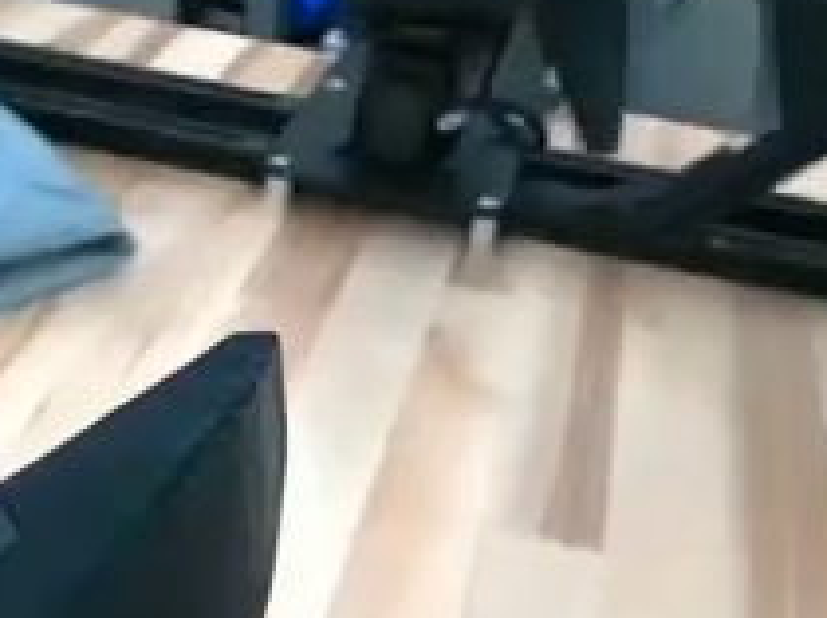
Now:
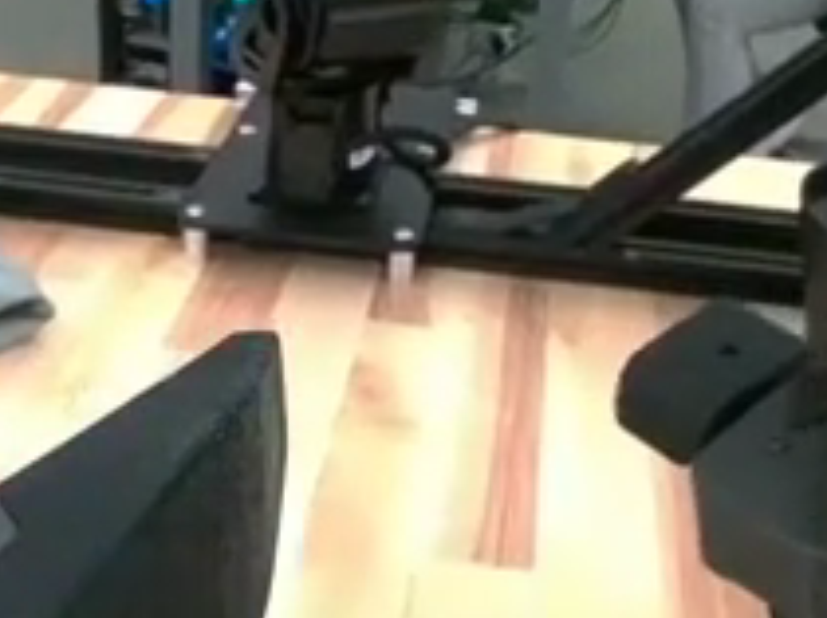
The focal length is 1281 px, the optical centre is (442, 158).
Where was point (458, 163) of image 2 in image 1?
[548, 135]
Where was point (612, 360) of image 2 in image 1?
[689, 346]
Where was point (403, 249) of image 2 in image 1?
[486, 217]
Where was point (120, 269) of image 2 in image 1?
[202, 212]
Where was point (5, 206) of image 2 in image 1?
[92, 139]
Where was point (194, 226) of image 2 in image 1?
[278, 175]
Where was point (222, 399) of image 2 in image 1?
on the gripper
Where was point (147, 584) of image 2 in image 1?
on the gripper
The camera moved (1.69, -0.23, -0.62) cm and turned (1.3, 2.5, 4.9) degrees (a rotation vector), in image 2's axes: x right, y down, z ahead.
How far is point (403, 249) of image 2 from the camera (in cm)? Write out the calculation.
Same point in image 1: (486, 217)
Lens distortion: small
Corrected for the turn = (486, 217) rotated by (-1.3, -2.5, -4.9) degrees = (436, 244)
Parallax in x = 436 − 403 = 33 px
Pixels from centre = 436 − 442 = -6 px
Depth = (focal length × move right − pixels from centre × move ahead) ÷ parallax = (1281 × 1.69 − (-6) × (-0.62)) ÷ 33 = (2164.89 − 3.72) ÷ 33 = 2161.17 ÷ 33 = 65.5 cm
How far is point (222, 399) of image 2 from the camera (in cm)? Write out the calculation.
Same point in image 1: it moves with the camera, so can't triangulate
Depth by eye ≈ 8.9 cm
